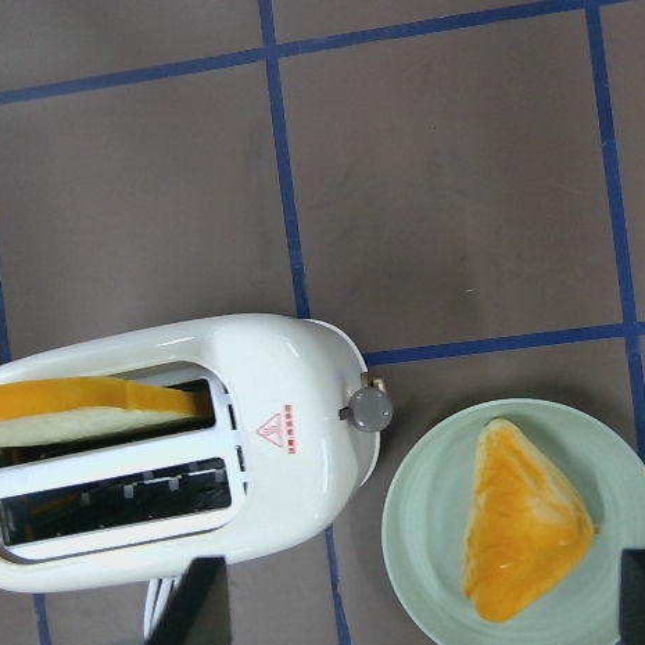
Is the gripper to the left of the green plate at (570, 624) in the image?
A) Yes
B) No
A) Yes
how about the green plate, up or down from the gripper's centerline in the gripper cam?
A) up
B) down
B) down
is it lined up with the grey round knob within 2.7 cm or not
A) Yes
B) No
A) Yes
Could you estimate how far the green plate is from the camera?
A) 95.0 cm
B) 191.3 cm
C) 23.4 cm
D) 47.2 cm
D) 47.2 cm
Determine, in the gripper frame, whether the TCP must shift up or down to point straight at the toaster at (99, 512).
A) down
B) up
A) down
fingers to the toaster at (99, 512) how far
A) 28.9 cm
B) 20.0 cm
A) 28.9 cm
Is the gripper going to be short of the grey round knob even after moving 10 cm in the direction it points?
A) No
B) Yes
B) Yes
